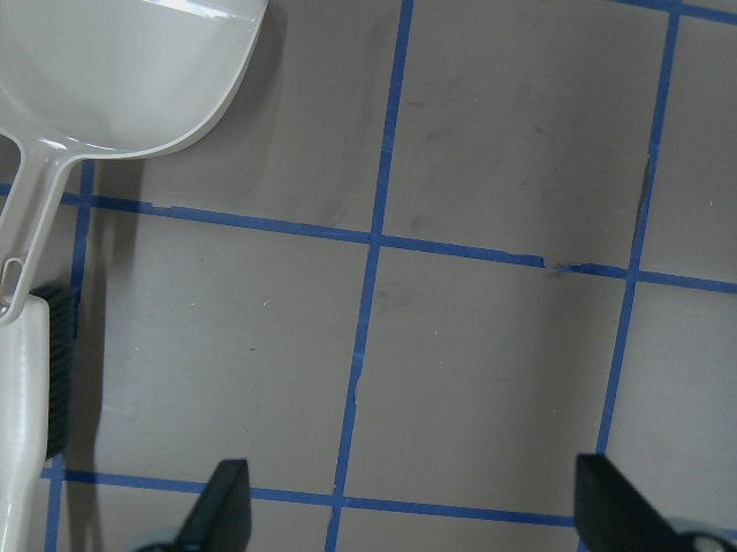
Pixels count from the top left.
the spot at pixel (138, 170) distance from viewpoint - 44.3 centimetres
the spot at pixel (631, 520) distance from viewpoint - 11.4 centimetres
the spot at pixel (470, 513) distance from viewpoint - 49.1 centimetres
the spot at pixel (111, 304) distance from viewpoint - 45.0 centimetres
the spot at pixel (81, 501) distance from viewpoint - 46.1 centimetres
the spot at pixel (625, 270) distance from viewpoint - 48.3 centimetres
